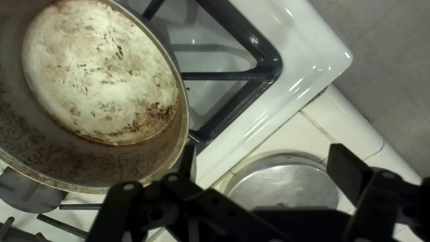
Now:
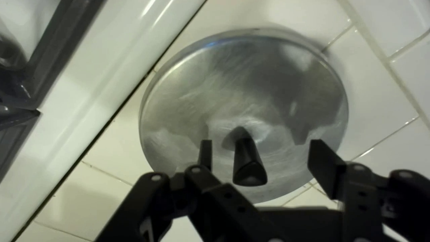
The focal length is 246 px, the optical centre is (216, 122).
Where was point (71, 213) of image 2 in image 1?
out of view
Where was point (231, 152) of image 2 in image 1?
hidden
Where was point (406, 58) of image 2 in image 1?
[367, 162]
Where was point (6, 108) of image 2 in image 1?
hidden
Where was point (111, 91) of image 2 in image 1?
[203, 181]
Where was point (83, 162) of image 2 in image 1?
hidden
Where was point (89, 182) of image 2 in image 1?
hidden
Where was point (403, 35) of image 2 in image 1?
[363, 152]
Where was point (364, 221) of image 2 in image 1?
on the gripper
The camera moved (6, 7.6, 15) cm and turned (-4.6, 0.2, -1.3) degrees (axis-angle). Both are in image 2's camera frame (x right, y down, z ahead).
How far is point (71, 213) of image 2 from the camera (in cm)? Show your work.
Same point in image 1: out of view, so can't triangulate
Estimated depth ≈ 26.3 cm
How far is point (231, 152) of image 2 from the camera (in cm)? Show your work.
Same point in image 1: hidden, so can't triangulate
Estimated depth ≈ 18.4 cm
